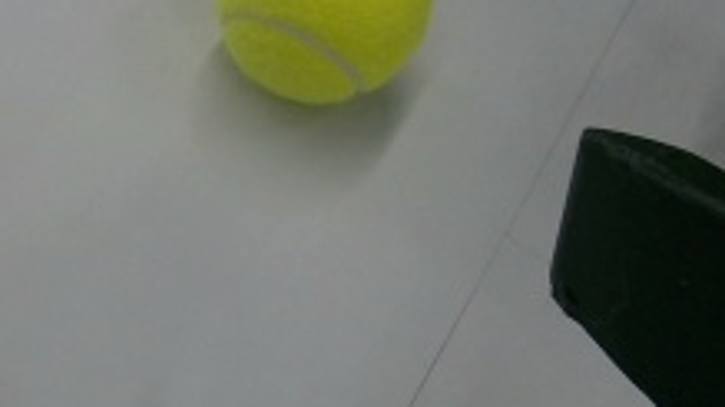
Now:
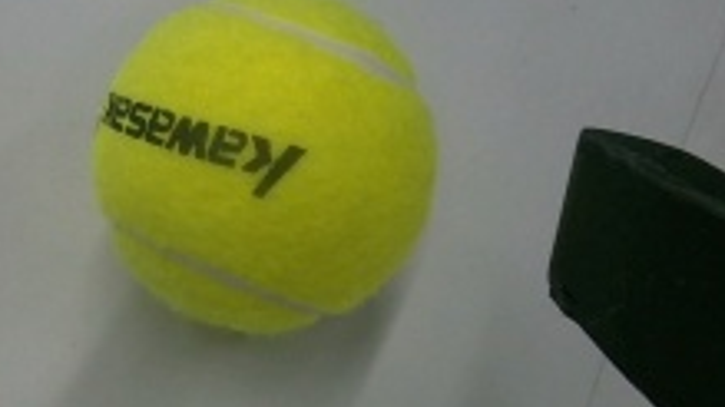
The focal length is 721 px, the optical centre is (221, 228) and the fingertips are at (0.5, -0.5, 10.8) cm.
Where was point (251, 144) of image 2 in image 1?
out of view
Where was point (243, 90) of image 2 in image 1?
out of view
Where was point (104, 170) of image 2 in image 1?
out of view
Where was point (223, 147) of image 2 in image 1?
out of view
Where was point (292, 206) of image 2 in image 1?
out of view
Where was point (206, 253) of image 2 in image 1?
[295, 17]
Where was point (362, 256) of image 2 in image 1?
[387, 27]
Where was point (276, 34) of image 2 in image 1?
out of view
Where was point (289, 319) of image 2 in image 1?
[337, 79]
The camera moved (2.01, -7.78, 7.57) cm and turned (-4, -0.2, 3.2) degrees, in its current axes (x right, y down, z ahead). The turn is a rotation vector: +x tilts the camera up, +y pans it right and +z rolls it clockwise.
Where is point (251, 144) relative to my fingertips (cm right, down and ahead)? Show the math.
Same point in image 1: out of view, so can't triangulate
Estimated depth ≈ 11.3 cm
Right of the camera = (x - centre x) · depth / focal length = (251 - 221) · 11.3 / 721 = 0.5 cm
Down from the camera = (y - centre y) · depth / focal length = (144 - 228) · 11.3 / 721 = -1.3 cm
From the fingertips = (right, down, depth) - fingertips = (0.5, -1.3, 11.3) - (0.5, -0.5, 10.8) = (0.0, -0.8, 0.5) cm
Between the fingers? maybe
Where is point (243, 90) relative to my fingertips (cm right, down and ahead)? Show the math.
Same point in image 1: out of view, so can't triangulate
Estimated depth ≈ 11.4 cm
Right of the camera = (x - centre x) · depth / focal length = (243 - 221) · 11.4 / 721 = 0.3 cm
Down from the camera = (y - centre y) · depth / focal length = (90 - 228) · 11.4 / 721 = -2.2 cm
From the fingertips = (right, down, depth) - fingertips = (0.3, -2.2, 11.4) - (0.5, -0.5, 10.8) = (-0.2, -1.7, 0.6) cm
Between the fingers? maybe
